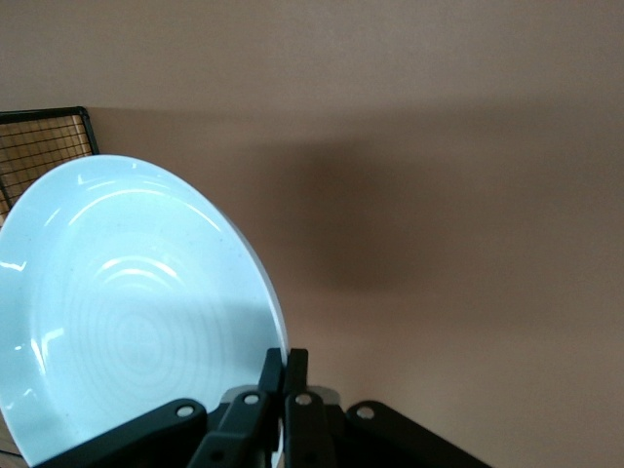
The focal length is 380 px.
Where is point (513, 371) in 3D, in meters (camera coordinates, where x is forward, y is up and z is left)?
(0.538, -0.196, -0.286)

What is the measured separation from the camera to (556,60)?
0.376 m

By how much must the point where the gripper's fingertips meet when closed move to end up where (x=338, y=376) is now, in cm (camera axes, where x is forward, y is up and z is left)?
(44.6, -16.9, -5.0)

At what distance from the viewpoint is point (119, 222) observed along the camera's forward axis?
0.186 metres

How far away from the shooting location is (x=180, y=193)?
16.5 cm

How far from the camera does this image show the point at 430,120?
1.388ft

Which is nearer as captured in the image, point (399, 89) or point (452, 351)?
point (399, 89)

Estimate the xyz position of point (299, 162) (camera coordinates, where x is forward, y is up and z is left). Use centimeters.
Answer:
(47.5, 9.2, 1.8)

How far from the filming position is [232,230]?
0.149 meters

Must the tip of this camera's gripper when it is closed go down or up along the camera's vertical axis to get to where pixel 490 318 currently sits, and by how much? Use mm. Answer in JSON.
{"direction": "down", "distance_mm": 53}

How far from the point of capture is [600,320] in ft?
1.571

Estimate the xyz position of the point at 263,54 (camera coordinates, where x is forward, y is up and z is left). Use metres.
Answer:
(0.430, 0.208, 0.058)

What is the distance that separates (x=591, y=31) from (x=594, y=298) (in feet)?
1.011

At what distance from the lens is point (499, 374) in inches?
21.47

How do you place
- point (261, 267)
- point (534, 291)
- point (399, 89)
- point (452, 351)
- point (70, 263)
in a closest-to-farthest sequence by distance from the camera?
point (261, 267), point (70, 263), point (399, 89), point (534, 291), point (452, 351)

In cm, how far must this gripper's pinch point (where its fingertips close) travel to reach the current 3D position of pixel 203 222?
7.7

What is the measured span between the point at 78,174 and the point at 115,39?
0.383m

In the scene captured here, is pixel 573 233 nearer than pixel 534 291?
Yes

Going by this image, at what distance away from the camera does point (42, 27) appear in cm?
47.2

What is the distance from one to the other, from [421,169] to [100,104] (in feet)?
1.398

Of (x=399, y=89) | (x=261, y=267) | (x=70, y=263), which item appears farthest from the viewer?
(x=399, y=89)

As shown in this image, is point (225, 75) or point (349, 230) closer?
point (225, 75)

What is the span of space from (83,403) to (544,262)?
49.0cm

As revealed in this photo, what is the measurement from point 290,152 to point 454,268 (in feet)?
0.852

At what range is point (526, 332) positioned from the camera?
50.8 centimetres

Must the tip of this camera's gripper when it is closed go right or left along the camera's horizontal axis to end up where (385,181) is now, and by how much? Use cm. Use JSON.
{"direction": "right", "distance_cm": 9.8}

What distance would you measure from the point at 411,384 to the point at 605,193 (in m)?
0.370
